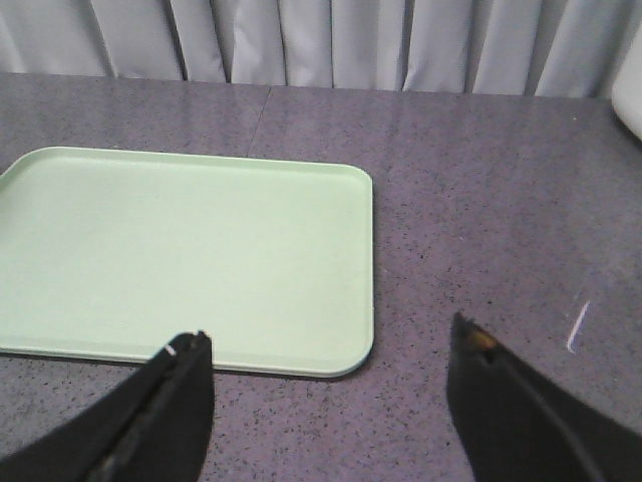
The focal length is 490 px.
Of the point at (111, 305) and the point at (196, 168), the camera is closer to the point at (111, 305).
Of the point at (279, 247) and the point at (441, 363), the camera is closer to the point at (441, 363).
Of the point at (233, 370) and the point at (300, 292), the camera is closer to the point at (233, 370).
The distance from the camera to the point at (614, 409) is 0.327m.
